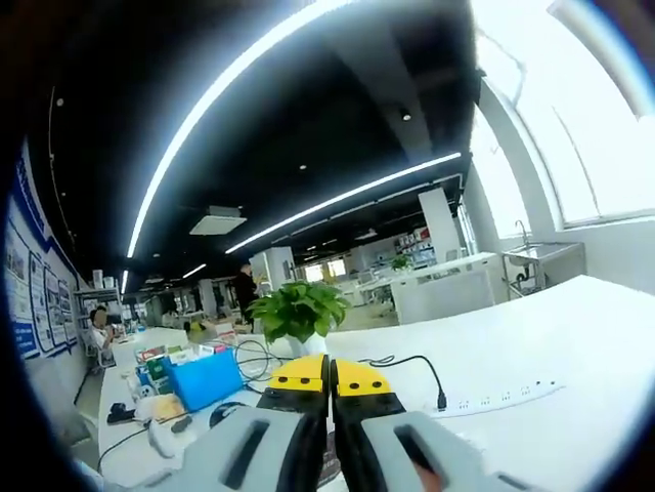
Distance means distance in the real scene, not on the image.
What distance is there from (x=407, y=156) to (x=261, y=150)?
2.31 meters

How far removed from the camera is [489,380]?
312mm

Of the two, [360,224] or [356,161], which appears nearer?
[356,161]

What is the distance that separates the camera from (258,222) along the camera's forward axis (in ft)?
14.55

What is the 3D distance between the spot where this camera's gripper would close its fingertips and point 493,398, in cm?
36.6

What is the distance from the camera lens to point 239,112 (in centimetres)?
169.6

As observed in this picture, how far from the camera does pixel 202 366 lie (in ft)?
1.51

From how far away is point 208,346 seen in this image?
0.52 metres

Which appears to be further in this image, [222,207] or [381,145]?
[222,207]

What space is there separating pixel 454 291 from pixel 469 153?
3744 mm

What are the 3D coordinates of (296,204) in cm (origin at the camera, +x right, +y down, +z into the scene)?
(-84.9, -94.2, 409.7)

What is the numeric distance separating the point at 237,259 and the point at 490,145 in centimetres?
575.4

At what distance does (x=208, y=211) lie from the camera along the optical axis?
3.21m

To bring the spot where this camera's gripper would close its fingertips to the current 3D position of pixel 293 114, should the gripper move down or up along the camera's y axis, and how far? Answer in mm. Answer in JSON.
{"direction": "up", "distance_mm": 1555}

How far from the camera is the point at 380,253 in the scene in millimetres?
5050

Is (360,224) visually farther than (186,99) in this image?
Yes

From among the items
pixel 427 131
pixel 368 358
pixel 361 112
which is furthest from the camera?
pixel 427 131

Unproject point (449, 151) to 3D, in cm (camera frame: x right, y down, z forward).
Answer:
(196.3, -182.0, 322.5)

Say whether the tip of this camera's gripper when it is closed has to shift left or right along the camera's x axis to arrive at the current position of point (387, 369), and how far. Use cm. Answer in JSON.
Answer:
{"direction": "right", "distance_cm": 12.3}

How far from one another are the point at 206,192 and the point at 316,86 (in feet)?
7.54

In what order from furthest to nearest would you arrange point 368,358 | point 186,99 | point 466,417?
point 186,99, point 368,358, point 466,417

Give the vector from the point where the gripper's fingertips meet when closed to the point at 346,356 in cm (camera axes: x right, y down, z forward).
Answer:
(1.2, 32.0, 60.2)

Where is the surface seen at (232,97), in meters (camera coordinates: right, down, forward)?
(-1.017, -1.471, 1.481)

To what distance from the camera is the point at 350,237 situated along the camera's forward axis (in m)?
5.11

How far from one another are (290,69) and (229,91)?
593mm

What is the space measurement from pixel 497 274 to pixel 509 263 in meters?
0.33

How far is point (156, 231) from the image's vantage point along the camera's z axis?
3225 millimetres
